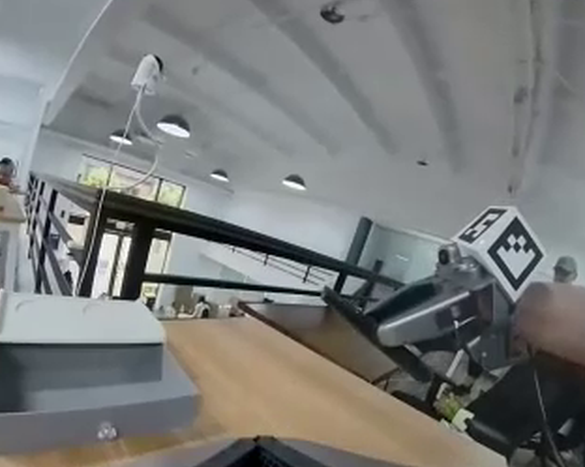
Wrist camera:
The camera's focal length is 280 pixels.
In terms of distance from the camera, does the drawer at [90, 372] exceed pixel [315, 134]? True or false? false
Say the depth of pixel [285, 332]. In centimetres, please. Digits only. 94.9
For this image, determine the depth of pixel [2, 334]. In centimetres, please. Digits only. 21.3
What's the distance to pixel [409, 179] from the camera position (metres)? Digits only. 6.170
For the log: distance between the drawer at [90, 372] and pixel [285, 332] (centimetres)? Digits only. 72.3
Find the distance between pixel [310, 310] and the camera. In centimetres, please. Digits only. 140.8
